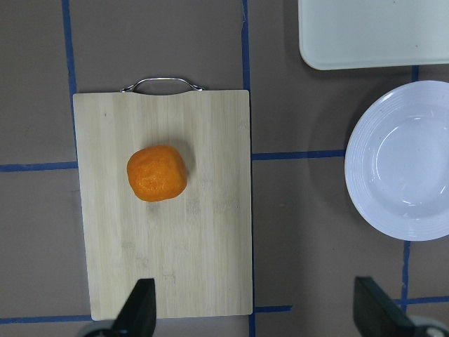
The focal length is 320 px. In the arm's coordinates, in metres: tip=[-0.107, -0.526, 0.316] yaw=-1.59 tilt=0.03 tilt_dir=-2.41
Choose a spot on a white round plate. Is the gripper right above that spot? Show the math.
White round plate: at (396, 161)
Going straight down, the gripper lands at: (230, 182)
Offset right in the picture ≈ 0.240 m
Offset up in the picture ≈ 0.028 m
Picture right, in the arm's axes = (cos(yaw), sin(yaw)) = (cos(-1.59), sin(-1.59)) = (-0.019, -1.000)
Picture up, in the arm's axes = (-sin(yaw), cos(yaw)) = (1.000, -0.019)
Move = offset right × picture right + offset up × picture up = 0.240 × (-0.019, -1.000) + 0.028 × (1.000, -0.019) = (0.023, -0.241) m
New position = tip + move = (-0.107, -0.526) + (0.023, -0.241) = (-0.084, -0.767) m
Distance to move = √(0.023² + (-0.241)²) = 0.242 m
Lined up (within 0.02 m)? 0.242 ≥ 0.02, so no
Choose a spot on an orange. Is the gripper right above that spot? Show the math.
Orange: at (156, 171)
Going straight down, the gripper lands at: (230, 182)
Offset right in the picture ≈ -0.093 m
Offset up in the picture ≈ 0.023 m
Picture right, in the arm's axes = (cos(yaw), sin(yaw)) = (cos(-1.59), sin(-1.59)) = (-0.019, -1.000)
Picture up, in the arm's axes = (-sin(yaw), cos(yaw)) = (1.000, -0.019)
Move = offset right × picture right + offset up × picture up = -0.093 × (-0.019, -1.000) + 0.023 × (1.000, -0.019) = (0.025, 0.093) m
New position = tip + move = (-0.107, -0.526) + (0.025, 0.093) = (-0.082, -0.433) m
Distance to move = √(0.025² + 0.093²) = 0.096 m
Lined up (within 0.02 m)? 0.096 ≥ 0.02, so no
